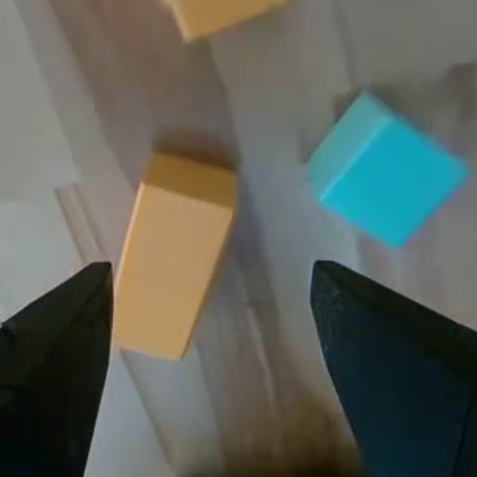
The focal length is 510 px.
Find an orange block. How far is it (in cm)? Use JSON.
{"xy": [185, 203], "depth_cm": 14.6}
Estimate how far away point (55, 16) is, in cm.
15.6
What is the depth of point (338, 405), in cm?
20.8
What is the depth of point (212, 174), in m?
0.16
